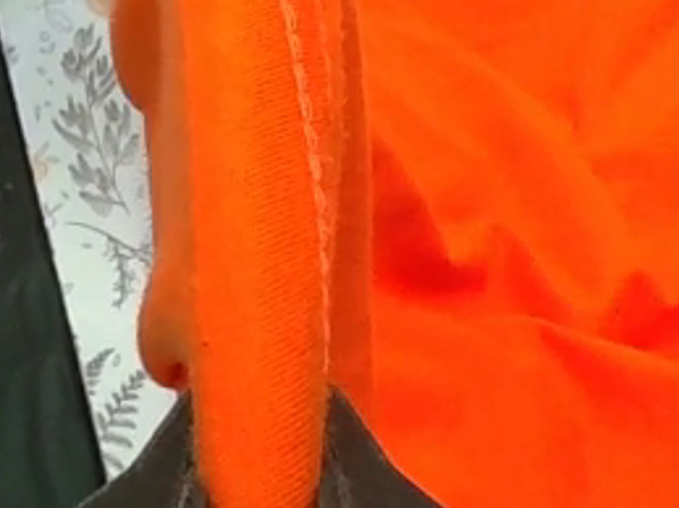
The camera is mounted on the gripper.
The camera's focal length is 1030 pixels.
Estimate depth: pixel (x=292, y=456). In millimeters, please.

~101 mm

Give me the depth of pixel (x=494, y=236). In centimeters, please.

~36.3 cm

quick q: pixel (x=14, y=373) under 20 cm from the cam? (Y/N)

N

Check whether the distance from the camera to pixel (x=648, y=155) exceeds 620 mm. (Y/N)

N

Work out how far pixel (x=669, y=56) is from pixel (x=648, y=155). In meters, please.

~0.050 m

